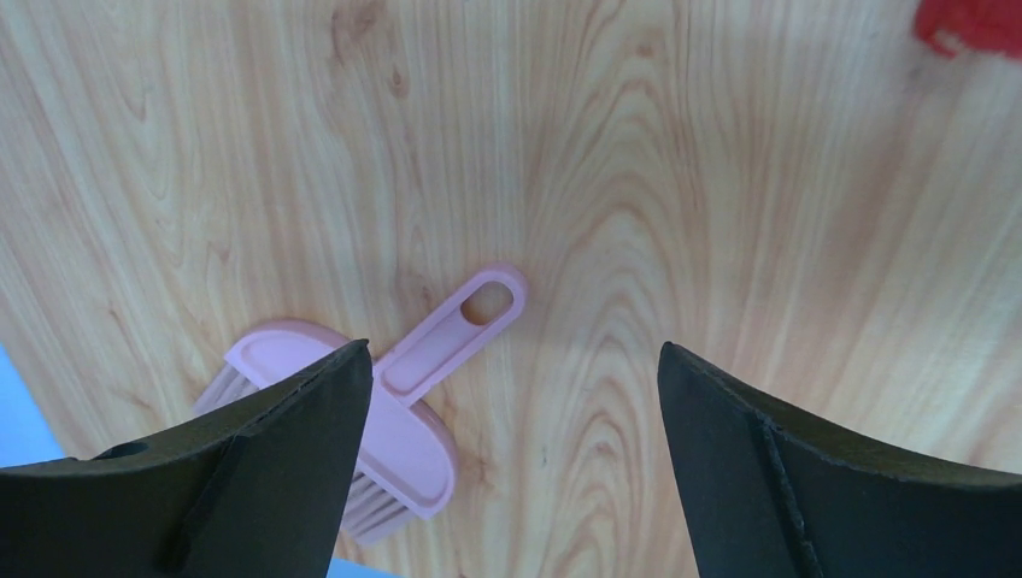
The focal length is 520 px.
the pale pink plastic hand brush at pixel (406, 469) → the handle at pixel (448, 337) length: 8.1 centimeters
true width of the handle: 2.2 centimeters
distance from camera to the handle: 20.0 centimeters
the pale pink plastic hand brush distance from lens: 24.2 centimeters
